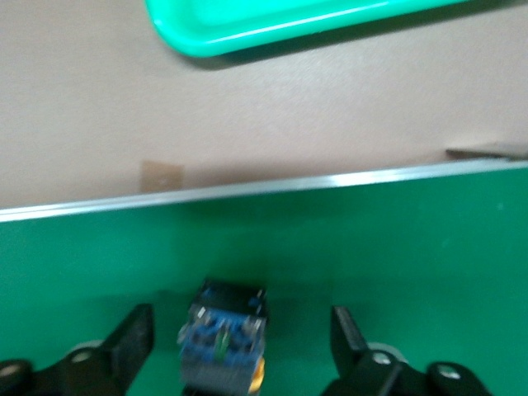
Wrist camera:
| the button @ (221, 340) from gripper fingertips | 3 centimeters |
